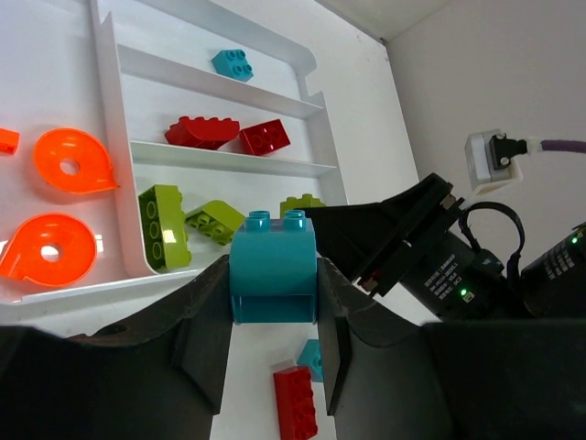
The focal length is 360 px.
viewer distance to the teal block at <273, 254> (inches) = 5.1
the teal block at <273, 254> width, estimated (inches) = 1.2
